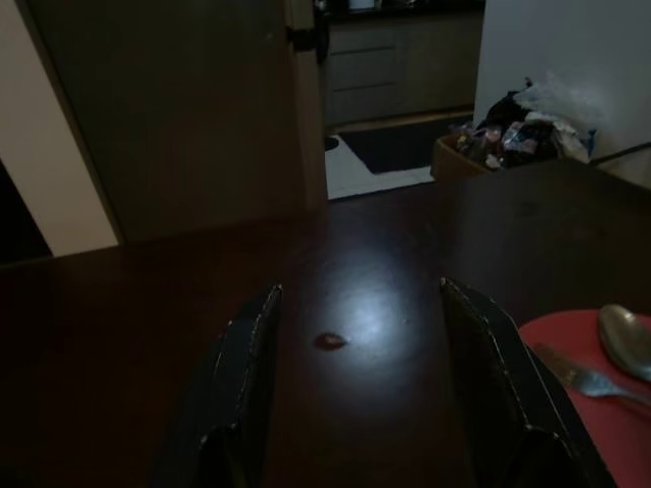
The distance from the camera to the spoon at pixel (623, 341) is 31.6 centimetres.
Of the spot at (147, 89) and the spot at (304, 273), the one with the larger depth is the spot at (147, 89).
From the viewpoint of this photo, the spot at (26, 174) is 86.9 centimetres away.
